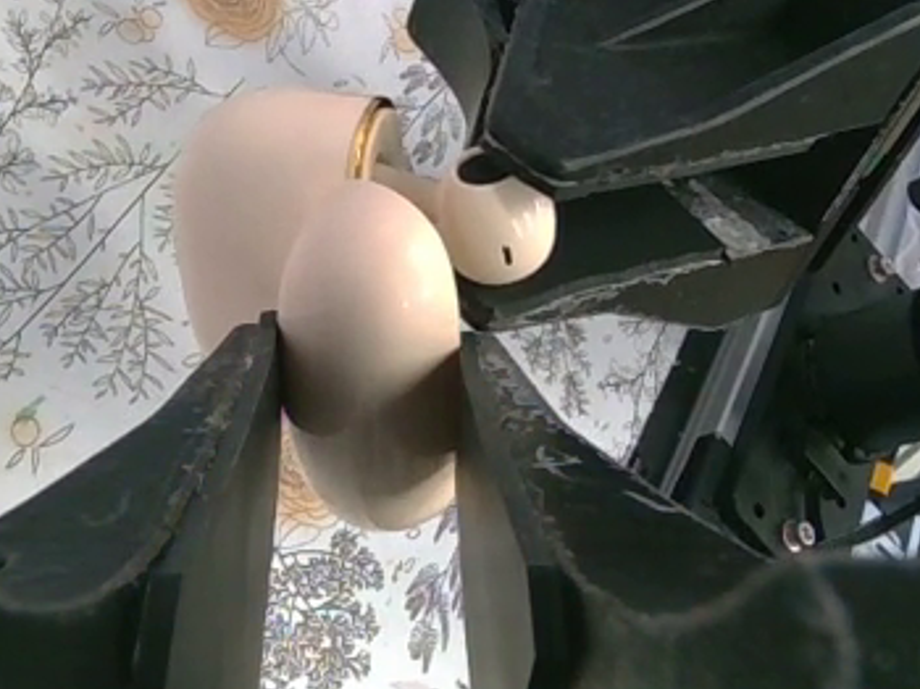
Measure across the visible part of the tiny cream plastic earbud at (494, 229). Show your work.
Real size ≈ 1.6 cm
Edges: (434, 189), (544, 262)
Size in pixels = √((544 − 434)² + (262 − 189)²) = 132 px
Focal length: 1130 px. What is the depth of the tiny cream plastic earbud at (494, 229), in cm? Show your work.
Distance from the camera = focal length × real size ÷ size in pixels = 1130 × 1.6 ÷ 132 = 13.7 cm
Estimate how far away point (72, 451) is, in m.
0.318
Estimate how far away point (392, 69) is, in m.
0.445
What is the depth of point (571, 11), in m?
0.169
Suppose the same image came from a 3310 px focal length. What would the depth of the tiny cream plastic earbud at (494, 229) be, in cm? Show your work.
Distance from the camera = focal length × real size ÷ size in pixels = 3310 × 1.6 ÷ 132 = 40.1 cm
